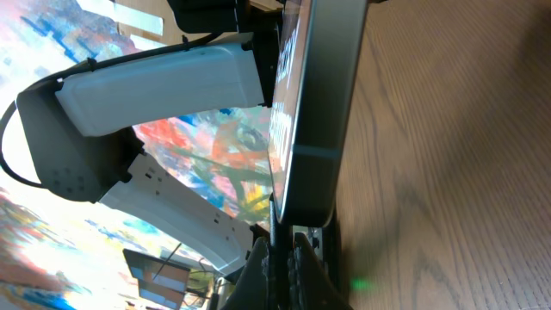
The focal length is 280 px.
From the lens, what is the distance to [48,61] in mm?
883

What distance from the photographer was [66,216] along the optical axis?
65.53 inches

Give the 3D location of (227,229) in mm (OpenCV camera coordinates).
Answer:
(-61, 102, 375)

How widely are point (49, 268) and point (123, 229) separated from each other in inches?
49.52

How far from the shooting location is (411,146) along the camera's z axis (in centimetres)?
35.9

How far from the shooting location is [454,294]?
243 mm

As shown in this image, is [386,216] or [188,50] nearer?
[188,50]

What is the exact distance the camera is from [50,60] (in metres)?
0.880

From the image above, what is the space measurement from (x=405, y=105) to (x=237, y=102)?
10.52 inches

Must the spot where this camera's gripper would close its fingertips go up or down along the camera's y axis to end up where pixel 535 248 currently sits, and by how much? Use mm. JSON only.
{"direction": "down", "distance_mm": 32}

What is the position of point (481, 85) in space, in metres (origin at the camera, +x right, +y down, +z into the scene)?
(0.212, -0.069, 0.282)

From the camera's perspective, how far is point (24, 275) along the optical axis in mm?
2500

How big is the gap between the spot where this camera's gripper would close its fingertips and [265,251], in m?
0.013

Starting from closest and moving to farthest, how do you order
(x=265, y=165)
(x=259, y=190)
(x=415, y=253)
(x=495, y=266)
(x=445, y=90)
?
(x=495, y=266) < (x=415, y=253) < (x=445, y=90) < (x=265, y=165) < (x=259, y=190)

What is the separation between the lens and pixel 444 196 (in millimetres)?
286

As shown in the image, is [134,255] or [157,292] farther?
[157,292]

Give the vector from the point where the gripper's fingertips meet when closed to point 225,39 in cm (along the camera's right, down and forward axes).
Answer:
(-4.2, -13.6, 15.2)

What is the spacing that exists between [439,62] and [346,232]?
0.283 m

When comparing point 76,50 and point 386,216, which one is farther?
point 76,50

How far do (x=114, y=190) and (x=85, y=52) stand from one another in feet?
2.479

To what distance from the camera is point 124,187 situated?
31.3cm

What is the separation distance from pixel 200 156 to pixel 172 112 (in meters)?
0.905

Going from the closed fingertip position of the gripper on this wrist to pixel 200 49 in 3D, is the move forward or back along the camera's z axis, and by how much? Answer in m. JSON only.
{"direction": "forward", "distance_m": 0.148}

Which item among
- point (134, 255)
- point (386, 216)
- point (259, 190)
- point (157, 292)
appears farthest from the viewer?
point (157, 292)

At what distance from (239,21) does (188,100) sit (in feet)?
0.269

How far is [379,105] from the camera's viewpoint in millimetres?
475

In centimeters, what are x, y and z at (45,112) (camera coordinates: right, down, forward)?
(-20.9, -3.7, 25.3)
